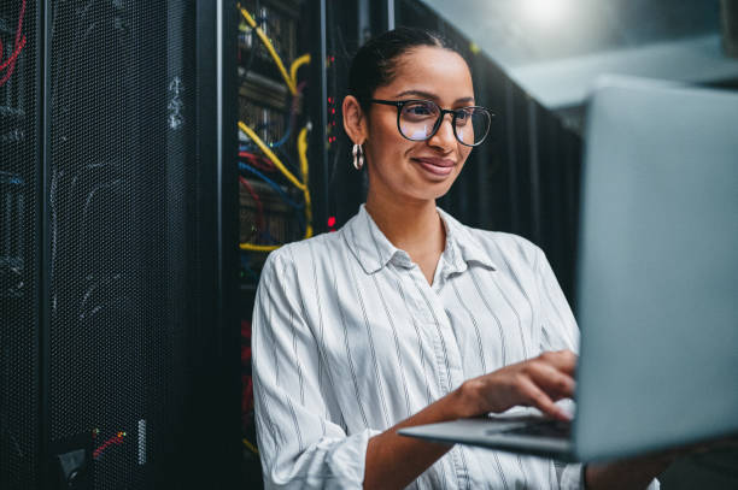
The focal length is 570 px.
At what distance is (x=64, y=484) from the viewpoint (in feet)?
2.43

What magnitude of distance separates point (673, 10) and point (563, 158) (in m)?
1.62

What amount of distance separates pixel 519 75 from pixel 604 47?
2.86 feet

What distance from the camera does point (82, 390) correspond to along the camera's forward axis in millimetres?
777

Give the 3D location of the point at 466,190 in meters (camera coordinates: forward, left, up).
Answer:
(2.08, -0.35, 0.20)

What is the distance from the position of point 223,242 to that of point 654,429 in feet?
2.66

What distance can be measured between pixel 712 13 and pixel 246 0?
478 centimetres

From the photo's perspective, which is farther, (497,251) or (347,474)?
(497,251)

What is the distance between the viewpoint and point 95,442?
798 millimetres

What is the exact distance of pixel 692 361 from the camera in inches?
17.3

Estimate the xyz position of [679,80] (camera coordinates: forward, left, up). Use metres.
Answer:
(5.32, -2.90, 1.54)

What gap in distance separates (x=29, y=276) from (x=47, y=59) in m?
0.29

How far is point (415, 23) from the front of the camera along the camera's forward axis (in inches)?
70.0

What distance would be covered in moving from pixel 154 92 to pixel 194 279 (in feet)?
1.08

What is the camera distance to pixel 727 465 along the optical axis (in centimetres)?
321

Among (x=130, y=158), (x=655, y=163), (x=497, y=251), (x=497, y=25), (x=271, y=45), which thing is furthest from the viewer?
(x=497, y=25)

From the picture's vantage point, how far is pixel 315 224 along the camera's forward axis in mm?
1359

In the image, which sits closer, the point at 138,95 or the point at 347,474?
the point at 347,474

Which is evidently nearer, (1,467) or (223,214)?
(1,467)

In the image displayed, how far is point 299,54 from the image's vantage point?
1.39m

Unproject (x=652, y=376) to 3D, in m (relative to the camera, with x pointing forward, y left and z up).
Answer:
(0.42, -0.21, -0.10)

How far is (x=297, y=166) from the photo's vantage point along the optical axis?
1358mm

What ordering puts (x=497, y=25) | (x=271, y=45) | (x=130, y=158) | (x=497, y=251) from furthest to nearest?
(x=497, y=25) > (x=271, y=45) > (x=497, y=251) > (x=130, y=158)
